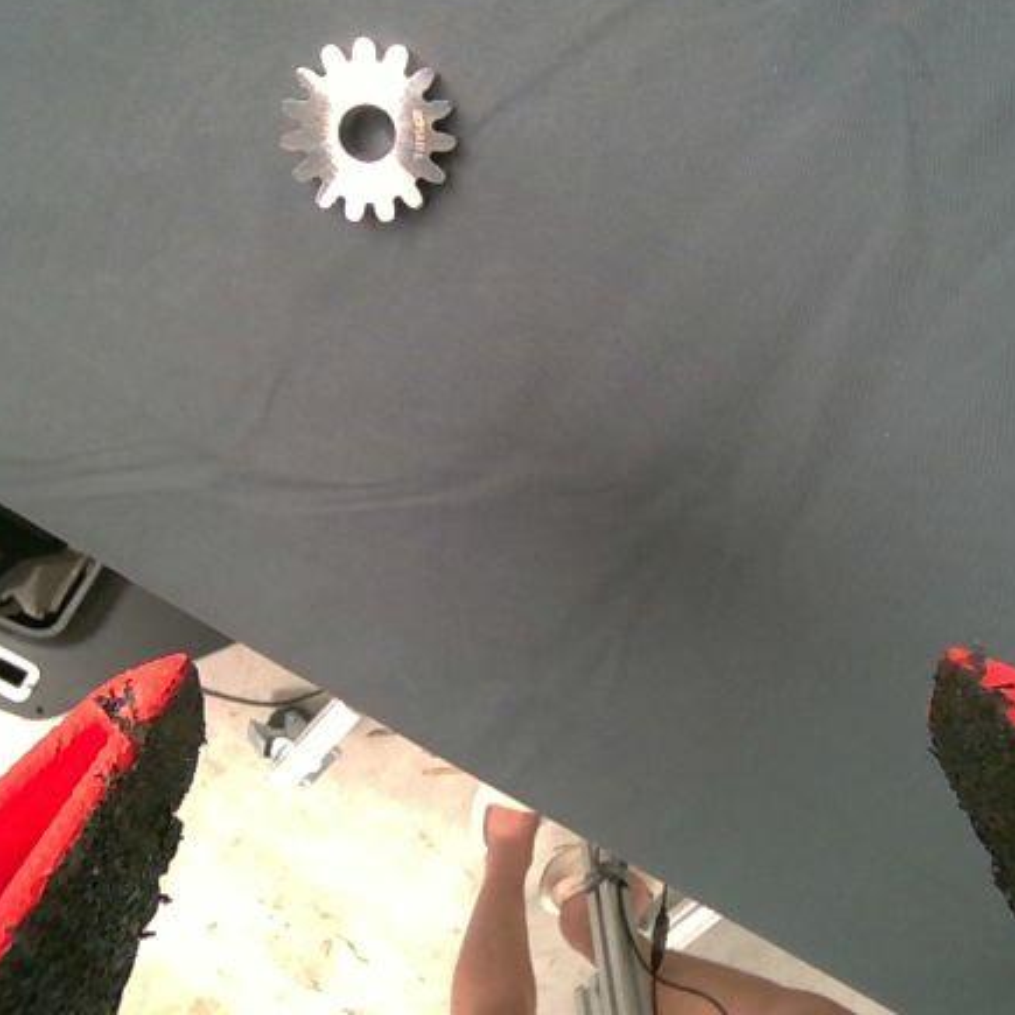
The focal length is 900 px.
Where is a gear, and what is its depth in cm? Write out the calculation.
Location: (355, 82)
Endpoints: (325, 47), (403, 202)
Span in the image = √((403 − 325)² + (202 − 47)²) = 174 px
Actual span ≈ 5.0 cm
Depth = focal length × actual span / span in the image = 900 × 5.0 / 174 = 25.9 cm
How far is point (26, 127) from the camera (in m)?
0.277
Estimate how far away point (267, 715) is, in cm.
135.5
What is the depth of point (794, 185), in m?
0.285
